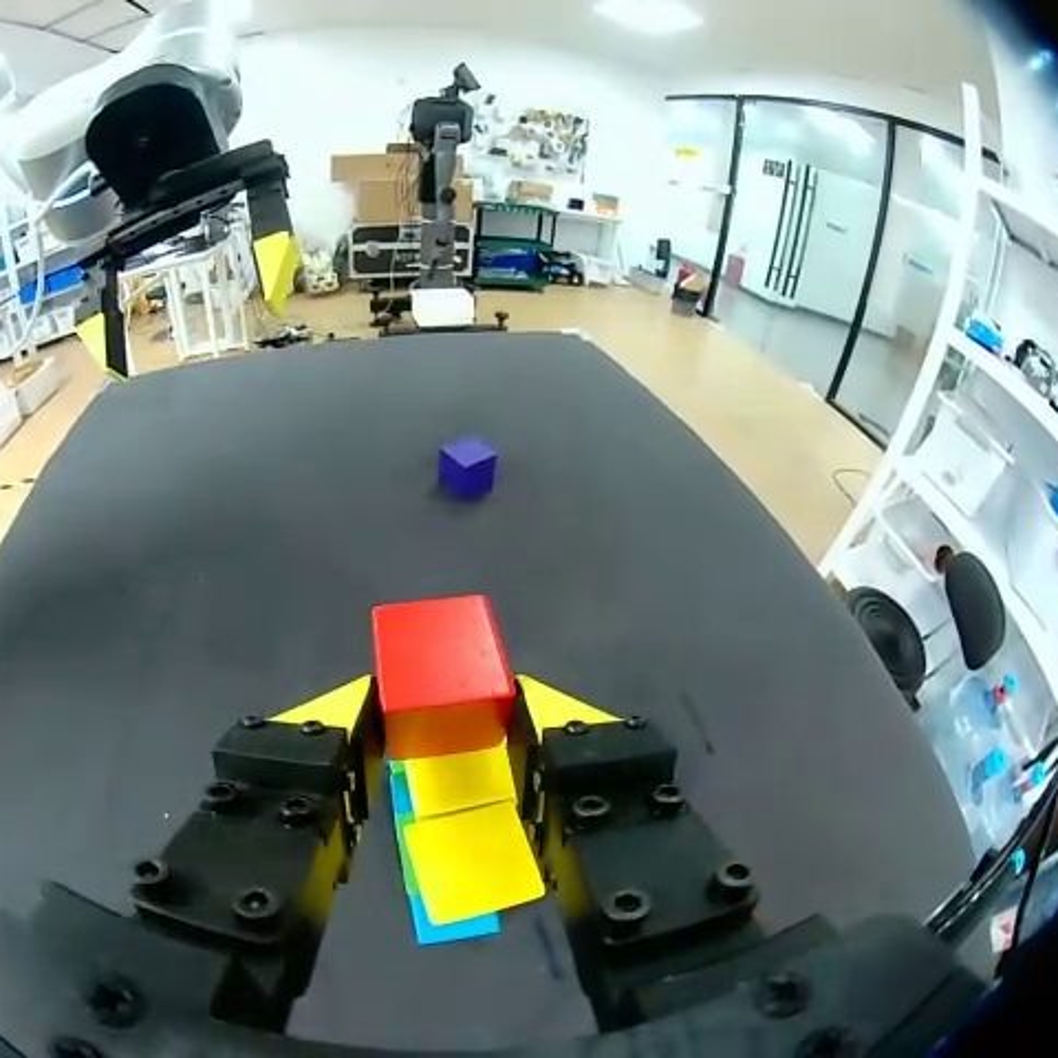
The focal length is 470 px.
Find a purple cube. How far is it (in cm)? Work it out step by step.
Pixel: (463, 461)
Endpoints: (468, 437), (468, 499)
Span in the image = 499 - 437 = 62 px
True span ≈ 4.5 cm
Depth = focal length · true span / span in the image = 470 · 4.5 / 62 = 34.1 cm
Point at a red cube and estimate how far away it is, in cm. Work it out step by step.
Pixel: (439, 655)
Endpoints: (376, 684), (508, 668)
Span in the image = √((508 - 376)² + (684 - 668)²) = 133 px
True span ≈ 2.9 cm
Depth = focal length · true span / span in the image = 470 · 2.9 / 133 = 10.2 cm
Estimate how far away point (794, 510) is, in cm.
162.0
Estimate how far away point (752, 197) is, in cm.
273.6
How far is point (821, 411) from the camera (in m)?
2.459
